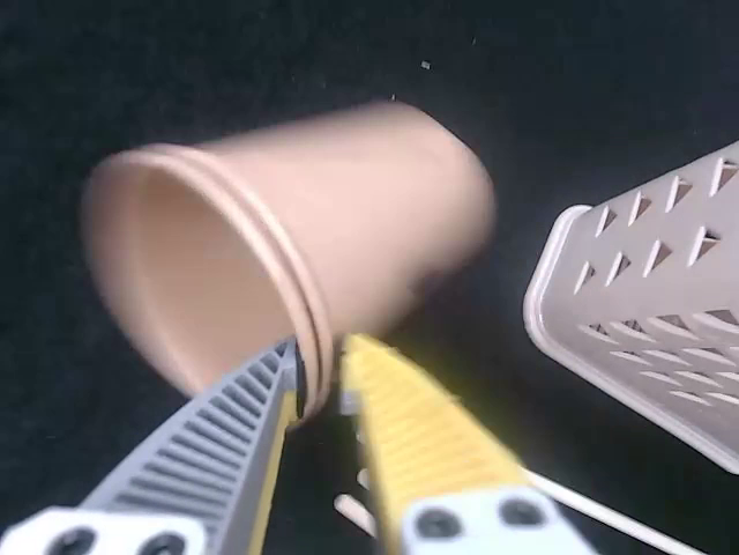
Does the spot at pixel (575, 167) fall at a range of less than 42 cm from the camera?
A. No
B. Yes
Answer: B. Yes
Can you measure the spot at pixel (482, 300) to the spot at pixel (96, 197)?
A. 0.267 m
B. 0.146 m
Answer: B. 0.146 m
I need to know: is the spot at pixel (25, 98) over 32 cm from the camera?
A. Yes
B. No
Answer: B. No
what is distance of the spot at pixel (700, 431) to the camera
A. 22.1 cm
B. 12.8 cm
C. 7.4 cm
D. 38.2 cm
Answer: A. 22.1 cm
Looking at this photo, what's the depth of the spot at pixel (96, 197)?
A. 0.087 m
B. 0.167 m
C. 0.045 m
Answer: B. 0.167 m
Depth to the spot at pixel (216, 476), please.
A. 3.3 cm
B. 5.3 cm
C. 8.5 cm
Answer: C. 8.5 cm
